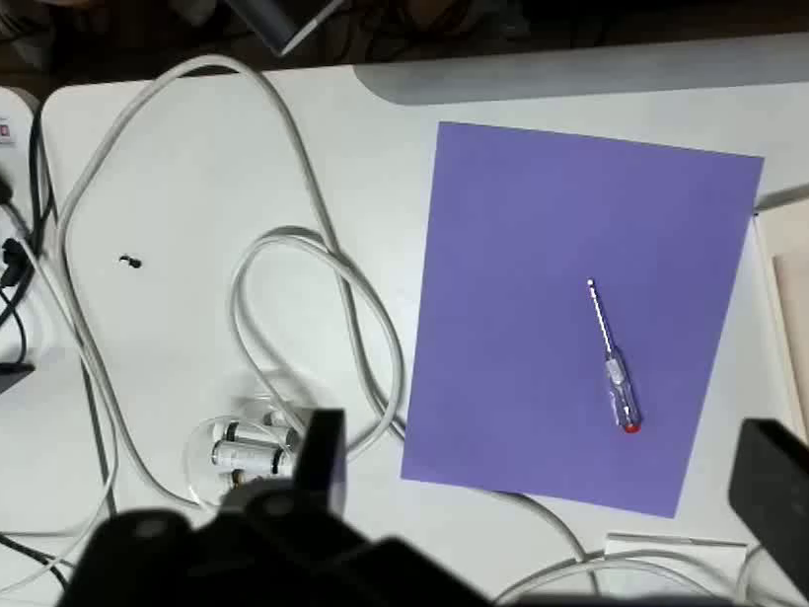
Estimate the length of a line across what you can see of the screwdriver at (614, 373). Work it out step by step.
True size ≈ 14.3 cm
Opposite edges: (587, 280), (632, 433)
Size in pixels = √((632 - 587)² + (433 - 280)²) = 159 px
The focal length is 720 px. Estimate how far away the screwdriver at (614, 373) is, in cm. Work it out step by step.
Distance = focal length × true size / size in pixels = 720 × 14.3 / 159 = 64.8 cm
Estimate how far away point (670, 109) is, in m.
0.564
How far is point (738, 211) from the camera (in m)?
0.578
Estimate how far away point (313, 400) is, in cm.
71.2
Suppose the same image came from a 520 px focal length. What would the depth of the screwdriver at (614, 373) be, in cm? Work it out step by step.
Distance = focal length × true size / size in pixels = 520 × 14.3 / 159 = 46.8 cm
